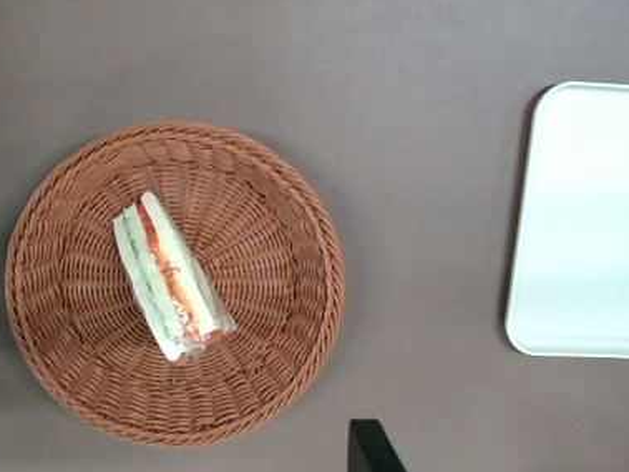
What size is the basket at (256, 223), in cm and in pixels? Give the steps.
Physical span ≈ 29.1 cm
Opposite edges: (5, 284), (342, 284)
Span in pixels = 342 - 5 = 337 px
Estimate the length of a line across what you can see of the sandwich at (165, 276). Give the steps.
Physical span ≈ 5.6 cm
Opposite edges: (134, 295), (194, 259)
Span in pixels = sqrt((194 - 134)^2 + (295 - 259)^2) = 70 px
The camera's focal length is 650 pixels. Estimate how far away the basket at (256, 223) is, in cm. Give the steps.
Distance from the camera = focal length * physical span / span in pixels = 650 * 29.1 / 337 = 56.1 cm
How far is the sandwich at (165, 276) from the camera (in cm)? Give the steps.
Distance from the camera = focal length * physical span / span in pixels = 650 * 5.6 / 70 = 52.0 cm
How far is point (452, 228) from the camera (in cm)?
61.8
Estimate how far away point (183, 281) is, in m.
0.509
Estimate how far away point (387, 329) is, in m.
0.634
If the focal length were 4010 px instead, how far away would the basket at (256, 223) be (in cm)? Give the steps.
Distance from the camera = focal length * physical span / span in pixels = 4010 * 29.1 / 337 = 346.3 cm
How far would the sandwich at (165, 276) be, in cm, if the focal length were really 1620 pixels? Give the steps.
Distance from the camera = focal length * physical span / span in pixels = 1620 * 5.6 / 70 = 129.6 cm
